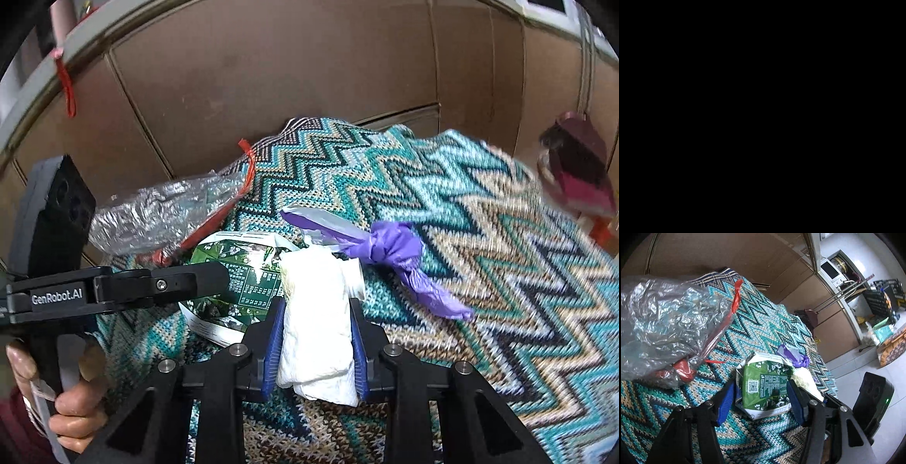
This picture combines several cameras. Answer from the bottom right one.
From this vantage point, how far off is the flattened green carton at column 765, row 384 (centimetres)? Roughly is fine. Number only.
11
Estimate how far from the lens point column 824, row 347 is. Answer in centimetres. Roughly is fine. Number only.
111
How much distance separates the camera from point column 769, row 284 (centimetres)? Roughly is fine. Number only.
51
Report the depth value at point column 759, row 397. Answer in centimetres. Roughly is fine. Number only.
11
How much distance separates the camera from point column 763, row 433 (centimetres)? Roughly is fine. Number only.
11
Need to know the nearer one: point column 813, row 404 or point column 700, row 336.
point column 813, row 404
